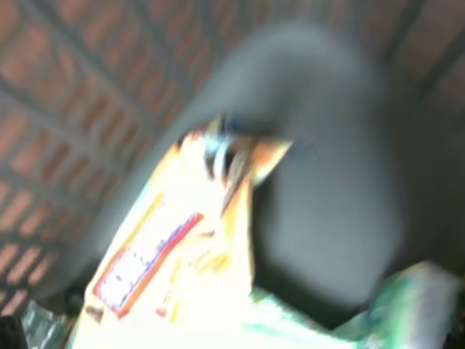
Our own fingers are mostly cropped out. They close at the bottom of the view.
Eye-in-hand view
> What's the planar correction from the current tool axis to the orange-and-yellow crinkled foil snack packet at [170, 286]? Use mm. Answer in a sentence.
Aligning the claw with the orange-and-yellow crinkled foil snack packet at [170, 286] in gripper coordinates takes 37 millimetres left and 95 millimetres down.
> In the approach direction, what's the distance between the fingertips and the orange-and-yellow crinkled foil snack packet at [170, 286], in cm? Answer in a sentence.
The forward offset of the orange-and-yellow crinkled foil snack packet at [170, 286] from the gripper's fingertips along the gripper's pointing direction is 13.8 centimetres.
